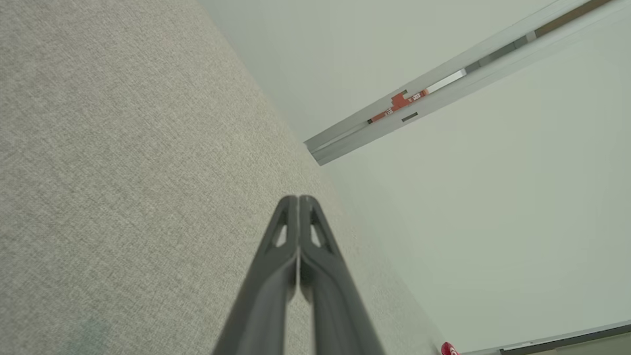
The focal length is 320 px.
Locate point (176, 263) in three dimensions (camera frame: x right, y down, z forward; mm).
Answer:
(-86, 53, 193)

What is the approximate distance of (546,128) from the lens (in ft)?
2.343

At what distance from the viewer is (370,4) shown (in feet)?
2.064

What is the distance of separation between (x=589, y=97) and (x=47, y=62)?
86.4cm

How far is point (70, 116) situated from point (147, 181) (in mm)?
56

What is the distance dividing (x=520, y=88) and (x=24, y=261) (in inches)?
31.40

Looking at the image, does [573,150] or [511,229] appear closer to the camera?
[573,150]

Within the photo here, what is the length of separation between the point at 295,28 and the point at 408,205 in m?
0.509

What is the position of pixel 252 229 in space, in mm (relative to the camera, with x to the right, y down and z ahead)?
(-52, 43, 265)

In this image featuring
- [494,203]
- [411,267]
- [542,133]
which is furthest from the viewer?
[411,267]

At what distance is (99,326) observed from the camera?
145mm

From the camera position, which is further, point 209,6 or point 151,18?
point 209,6

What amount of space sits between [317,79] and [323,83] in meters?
0.016

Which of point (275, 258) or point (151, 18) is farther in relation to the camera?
point (151, 18)

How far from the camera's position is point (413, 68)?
685 millimetres

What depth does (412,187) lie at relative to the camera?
2.711 ft

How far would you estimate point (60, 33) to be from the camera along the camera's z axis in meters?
0.189

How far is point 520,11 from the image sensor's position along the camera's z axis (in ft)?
2.010

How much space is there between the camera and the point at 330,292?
69mm

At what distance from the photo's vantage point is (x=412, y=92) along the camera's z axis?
71.1 centimetres

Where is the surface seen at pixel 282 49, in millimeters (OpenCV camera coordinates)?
(-70, -273, 689)

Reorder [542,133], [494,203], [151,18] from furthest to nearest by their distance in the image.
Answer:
1. [494,203]
2. [542,133]
3. [151,18]

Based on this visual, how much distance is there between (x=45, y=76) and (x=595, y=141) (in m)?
0.927
